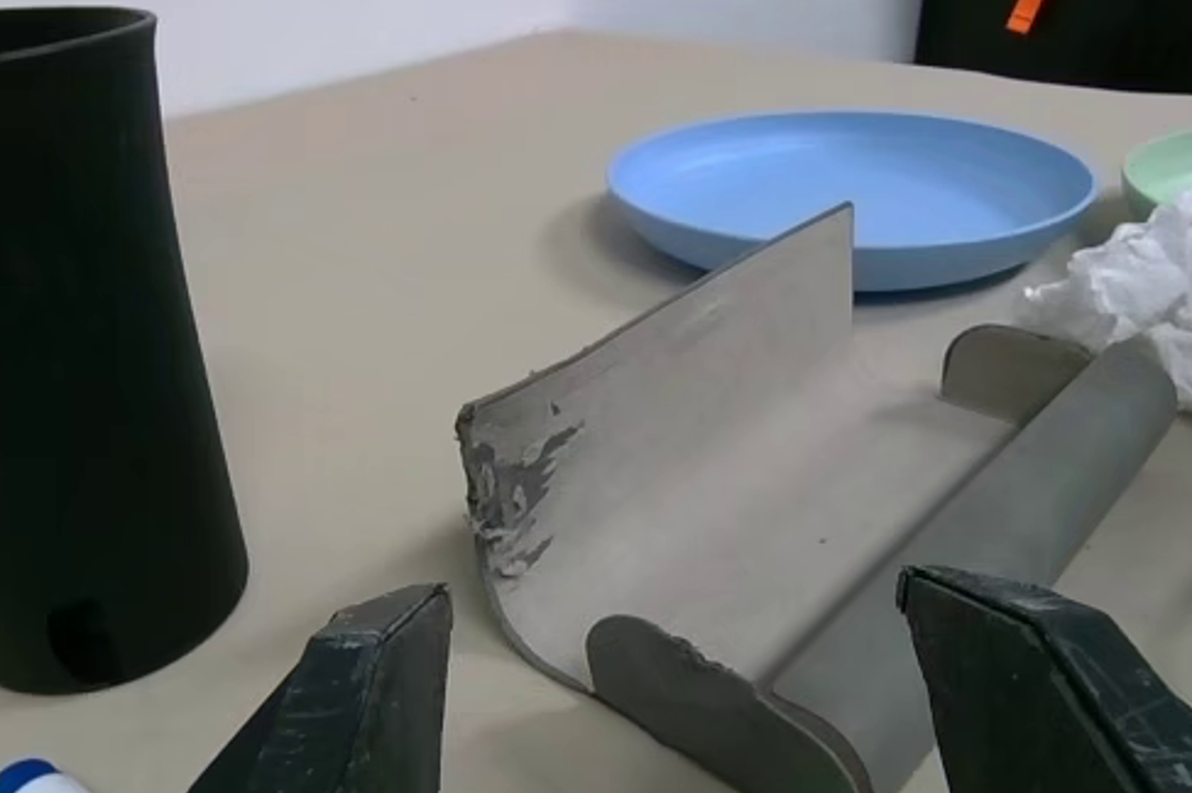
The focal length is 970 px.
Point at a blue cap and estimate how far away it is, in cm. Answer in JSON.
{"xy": [23, 772], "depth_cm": 15.4}
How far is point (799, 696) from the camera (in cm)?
14.4
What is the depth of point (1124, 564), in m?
0.202
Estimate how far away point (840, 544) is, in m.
0.212
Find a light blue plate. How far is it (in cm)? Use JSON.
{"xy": [958, 201], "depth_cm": 39.3}
